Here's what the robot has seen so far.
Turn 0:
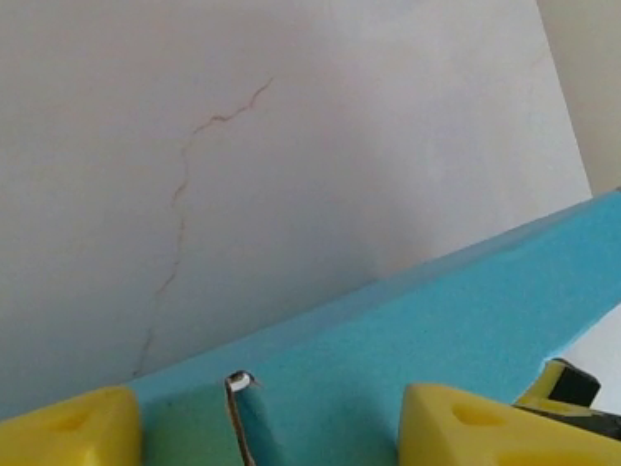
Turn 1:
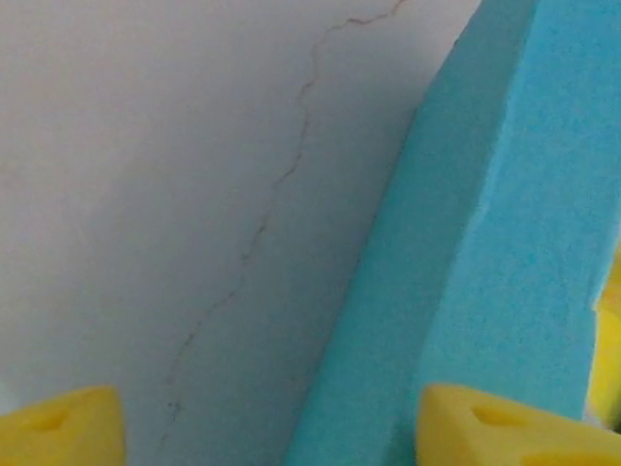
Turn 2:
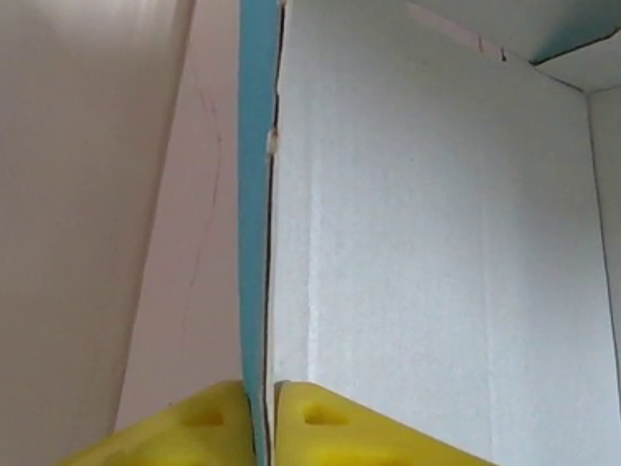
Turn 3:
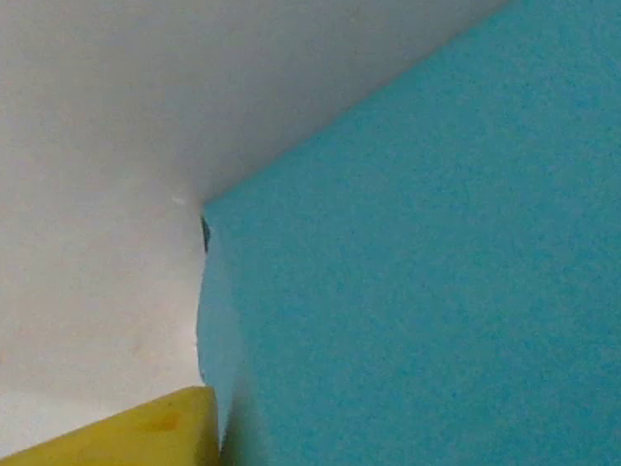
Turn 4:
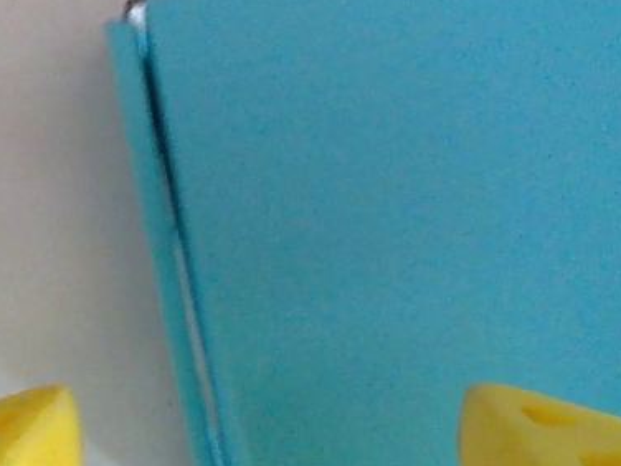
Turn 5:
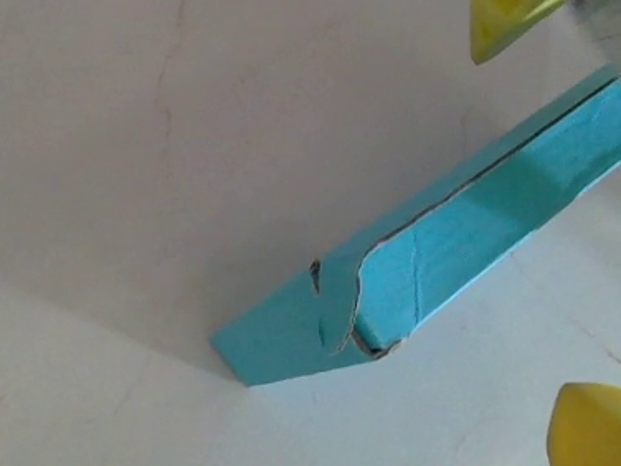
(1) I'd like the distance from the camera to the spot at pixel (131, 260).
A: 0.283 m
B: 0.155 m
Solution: A
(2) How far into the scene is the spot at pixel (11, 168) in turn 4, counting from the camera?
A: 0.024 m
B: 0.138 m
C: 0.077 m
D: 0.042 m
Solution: B
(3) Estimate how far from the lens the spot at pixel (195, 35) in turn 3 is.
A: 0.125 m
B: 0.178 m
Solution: B
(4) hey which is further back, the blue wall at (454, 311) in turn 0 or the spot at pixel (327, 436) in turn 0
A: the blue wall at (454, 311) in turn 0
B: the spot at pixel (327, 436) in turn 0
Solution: A
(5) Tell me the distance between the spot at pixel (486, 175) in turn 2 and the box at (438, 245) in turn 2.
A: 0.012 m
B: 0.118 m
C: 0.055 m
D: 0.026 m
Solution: D
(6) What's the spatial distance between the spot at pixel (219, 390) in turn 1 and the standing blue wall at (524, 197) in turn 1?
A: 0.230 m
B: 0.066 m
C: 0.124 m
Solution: C
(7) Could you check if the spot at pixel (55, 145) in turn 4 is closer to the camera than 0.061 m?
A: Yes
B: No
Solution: B
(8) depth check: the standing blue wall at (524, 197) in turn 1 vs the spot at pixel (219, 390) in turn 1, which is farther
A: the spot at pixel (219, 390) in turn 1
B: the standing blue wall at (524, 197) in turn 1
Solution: A
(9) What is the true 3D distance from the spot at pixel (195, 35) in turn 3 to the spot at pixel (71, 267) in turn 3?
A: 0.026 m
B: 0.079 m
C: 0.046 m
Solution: B
